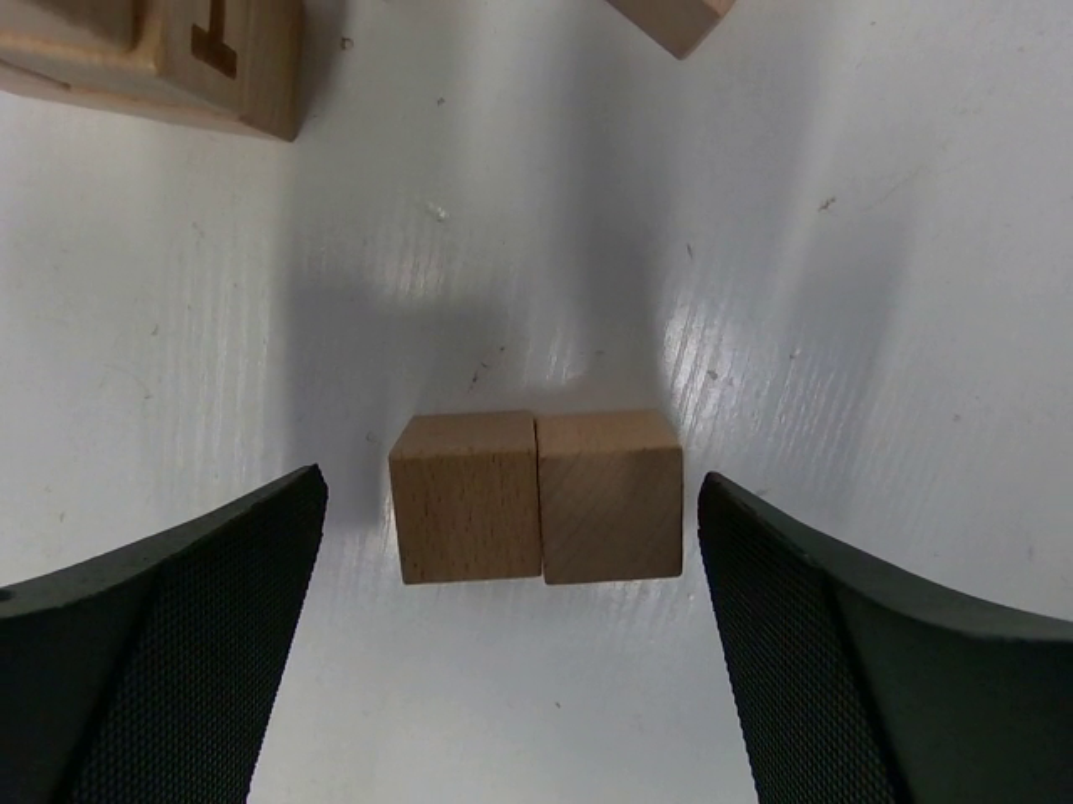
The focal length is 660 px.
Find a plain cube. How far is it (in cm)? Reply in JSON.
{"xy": [609, 473], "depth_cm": 13.3}
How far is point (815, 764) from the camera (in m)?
0.086
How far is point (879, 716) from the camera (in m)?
0.070
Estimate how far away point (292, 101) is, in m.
0.138
